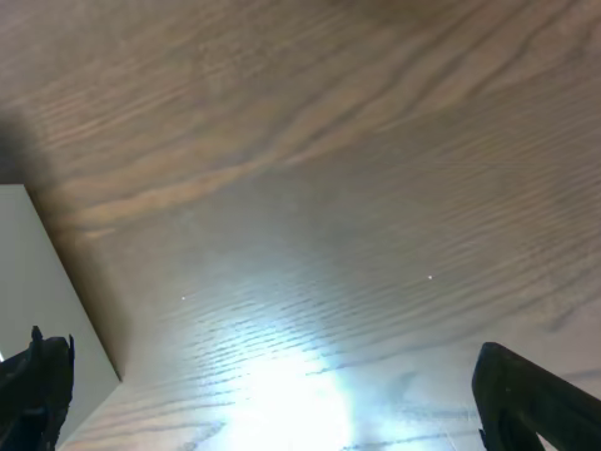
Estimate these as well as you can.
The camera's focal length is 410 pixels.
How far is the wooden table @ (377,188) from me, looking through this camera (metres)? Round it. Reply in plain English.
The depth at the wooden table @ (377,188) is 0.30 m.

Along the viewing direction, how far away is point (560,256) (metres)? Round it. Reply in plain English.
Seen from the camera, point (560,256) lies at a depth of 0.30 m.

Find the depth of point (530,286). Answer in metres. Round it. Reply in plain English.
Measured from the camera, point (530,286) is 0.31 m away.

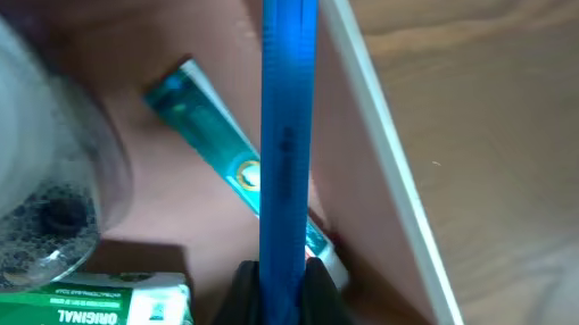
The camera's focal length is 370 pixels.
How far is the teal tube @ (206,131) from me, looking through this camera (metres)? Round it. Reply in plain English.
The depth at the teal tube @ (206,131) is 0.19 m.

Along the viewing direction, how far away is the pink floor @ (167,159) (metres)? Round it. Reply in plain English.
Seen from the camera, the pink floor @ (167,159) lies at a depth of 0.19 m.

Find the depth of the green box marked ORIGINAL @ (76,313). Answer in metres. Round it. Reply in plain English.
Measured from the camera, the green box marked ORIGINAL @ (76,313) is 0.15 m away.

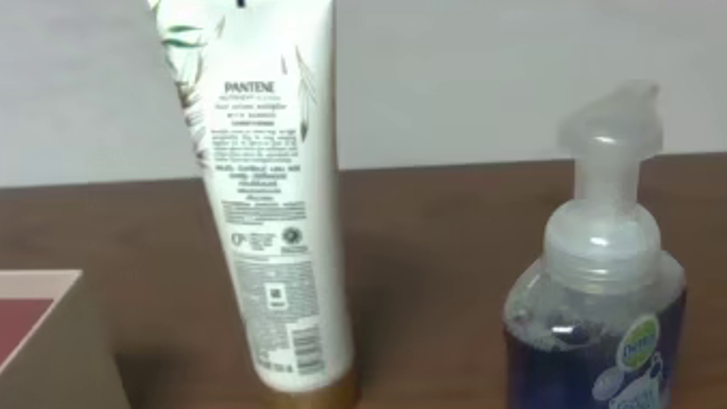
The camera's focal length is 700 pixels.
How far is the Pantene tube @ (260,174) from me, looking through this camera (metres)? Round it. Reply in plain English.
The depth at the Pantene tube @ (260,174) is 0.29 m.

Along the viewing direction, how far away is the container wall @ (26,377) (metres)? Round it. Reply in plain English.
Seen from the camera, the container wall @ (26,377) lies at a depth of 0.28 m.

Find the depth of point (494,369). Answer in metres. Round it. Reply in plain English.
Measured from the camera, point (494,369) is 0.37 m away.

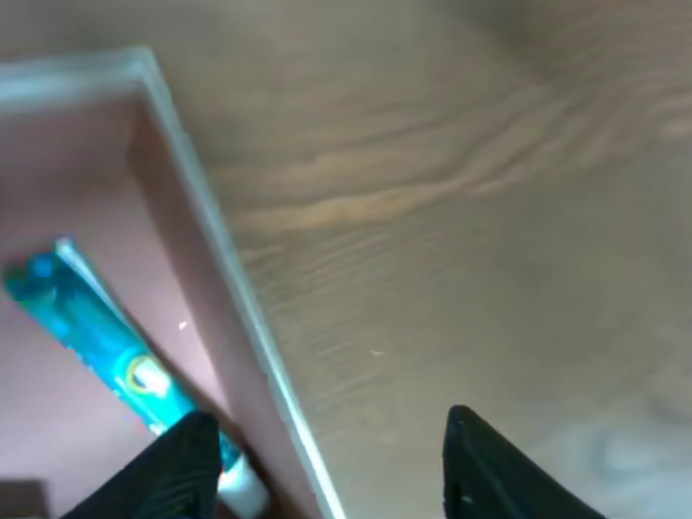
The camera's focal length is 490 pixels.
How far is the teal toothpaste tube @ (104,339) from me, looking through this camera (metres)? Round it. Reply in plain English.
The depth at the teal toothpaste tube @ (104,339) is 0.21 m.

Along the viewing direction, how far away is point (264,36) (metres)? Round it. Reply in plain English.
Seen from the camera, point (264,36) lies at a depth of 0.28 m.

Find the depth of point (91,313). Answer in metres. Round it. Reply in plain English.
Measured from the camera, point (91,313) is 0.21 m away.

